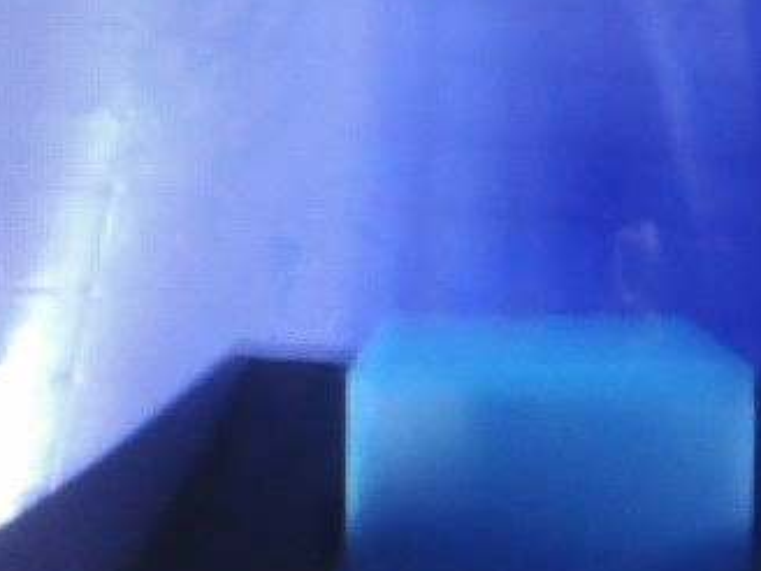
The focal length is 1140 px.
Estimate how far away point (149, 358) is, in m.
0.340
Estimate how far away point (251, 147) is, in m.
0.383
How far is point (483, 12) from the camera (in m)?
0.429
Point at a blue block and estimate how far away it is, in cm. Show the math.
Location: (551, 472)
Endpoints: (349, 552), (748, 552)
Size in pixels = 748 − 349 = 399 px
Actual size ≈ 3.2 cm
Distance from the camera = focal length × actual size ÷ size in pixels = 1140 × 3.2 ÷ 399 = 9.1 cm
